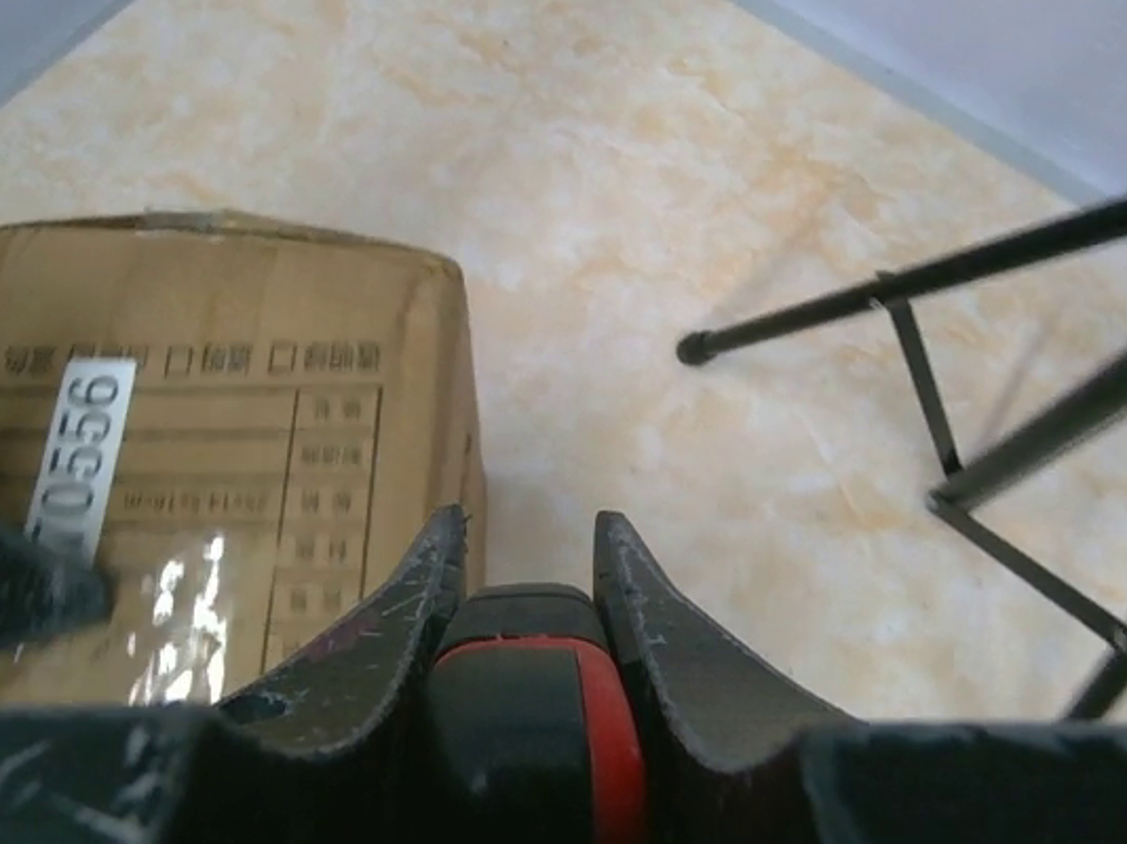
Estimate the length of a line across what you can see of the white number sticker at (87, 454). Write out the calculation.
Real size ≈ 1.9 cm
Edge pixels: (44, 444), (114, 461)
Size in pixels = sqrt((114 - 44)^2 + (461 - 444)^2) = 72 px
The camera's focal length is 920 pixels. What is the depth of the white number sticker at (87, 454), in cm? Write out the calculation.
Distance from the camera = focal length * real size / size in pixels = 920 * 1.9 / 72 = 24.3 cm
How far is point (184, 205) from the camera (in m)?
0.545
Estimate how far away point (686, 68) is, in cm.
58.9
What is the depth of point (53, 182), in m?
0.549
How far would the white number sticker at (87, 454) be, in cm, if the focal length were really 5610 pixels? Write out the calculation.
Distance from the camera = focal length * real size / size in pixels = 5610 * 1.9 / 72 = 148.0 cm
